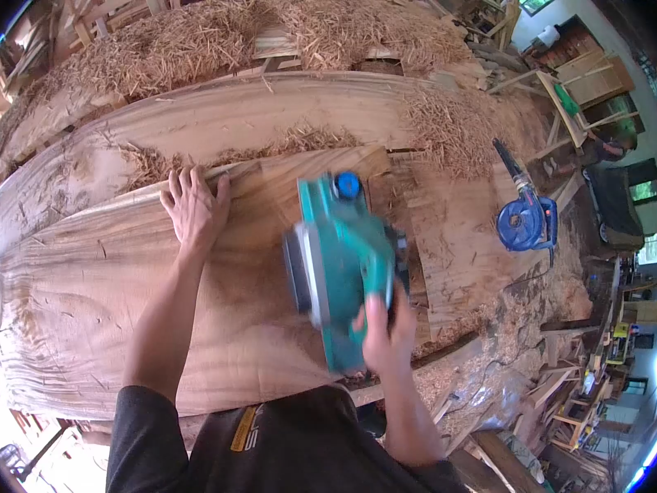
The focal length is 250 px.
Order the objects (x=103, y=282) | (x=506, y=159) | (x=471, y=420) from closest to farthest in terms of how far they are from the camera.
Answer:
(x=103, y=282)
(x=506, y=159)
(x=471, y=420)

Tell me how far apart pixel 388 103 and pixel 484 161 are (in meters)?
0.358

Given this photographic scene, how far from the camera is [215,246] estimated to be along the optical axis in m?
0.388

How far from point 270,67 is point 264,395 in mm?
1053

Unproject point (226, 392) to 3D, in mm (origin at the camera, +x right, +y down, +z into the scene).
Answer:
(-178, 254, 360)

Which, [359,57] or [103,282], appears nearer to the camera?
[103,282]

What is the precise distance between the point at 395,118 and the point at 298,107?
251 millimetres

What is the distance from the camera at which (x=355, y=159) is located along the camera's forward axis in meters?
0.479

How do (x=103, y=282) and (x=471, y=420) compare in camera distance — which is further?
(x=471, y=420)

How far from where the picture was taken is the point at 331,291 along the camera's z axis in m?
0.361

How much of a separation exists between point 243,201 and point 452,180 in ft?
1.691

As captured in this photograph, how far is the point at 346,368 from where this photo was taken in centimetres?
40.3

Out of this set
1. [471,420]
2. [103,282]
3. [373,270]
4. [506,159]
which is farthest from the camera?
[471,420]

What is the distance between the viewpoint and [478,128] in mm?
683

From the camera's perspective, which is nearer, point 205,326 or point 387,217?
point 205,326

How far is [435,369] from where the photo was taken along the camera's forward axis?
142.1cm

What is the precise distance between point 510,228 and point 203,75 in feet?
3.043

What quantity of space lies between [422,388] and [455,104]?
1639 millimetres

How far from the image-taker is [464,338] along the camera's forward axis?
5.150ft

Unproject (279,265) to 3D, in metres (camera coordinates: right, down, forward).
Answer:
(-0.081, 0.032, 0.417)

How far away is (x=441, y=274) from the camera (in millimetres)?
547

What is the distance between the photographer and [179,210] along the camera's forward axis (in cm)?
35.4

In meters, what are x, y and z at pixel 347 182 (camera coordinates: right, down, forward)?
(0.026, -0.088, 0.339)
